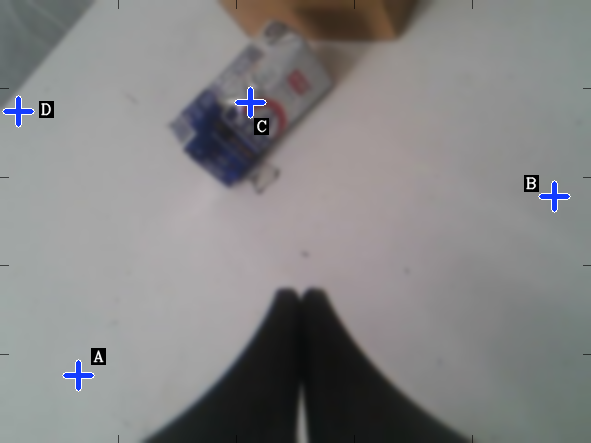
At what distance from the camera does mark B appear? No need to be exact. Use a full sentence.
Mark B is at a depth of 8 inches.
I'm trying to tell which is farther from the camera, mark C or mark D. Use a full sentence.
Checking mark C against mark D, the farther from the camera turns out to be mark D.
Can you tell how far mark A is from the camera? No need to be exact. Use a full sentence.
The distance between the lens and mark A is 12 inches.
